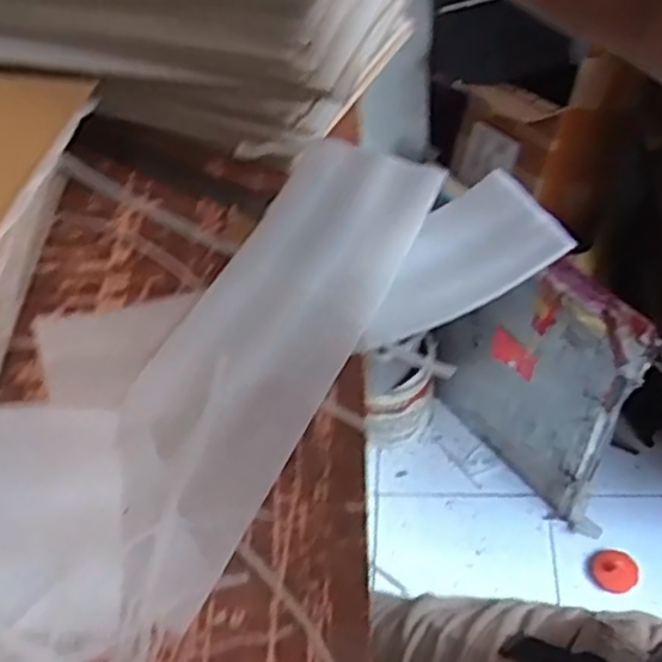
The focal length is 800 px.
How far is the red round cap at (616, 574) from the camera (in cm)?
130.7
